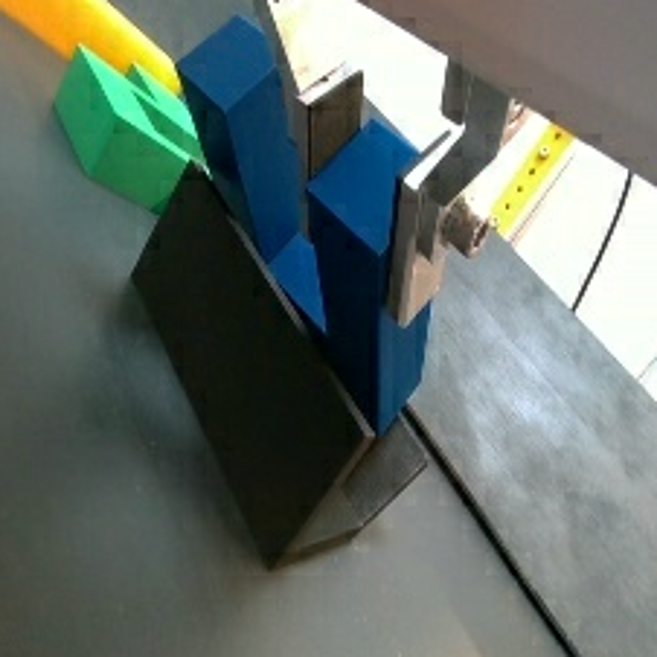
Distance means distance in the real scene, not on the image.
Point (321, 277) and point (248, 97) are 5.4 cm apart.
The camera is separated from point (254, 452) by 15.6 cm.
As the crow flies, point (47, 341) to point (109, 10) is 27.8 cm.
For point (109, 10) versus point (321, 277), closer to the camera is point (321, 277).
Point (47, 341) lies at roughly 14.2 cm from the camera.
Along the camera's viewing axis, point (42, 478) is 11.2 cm out.
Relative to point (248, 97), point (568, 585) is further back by 15.2 cm.
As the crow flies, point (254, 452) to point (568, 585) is 27.0 cm.
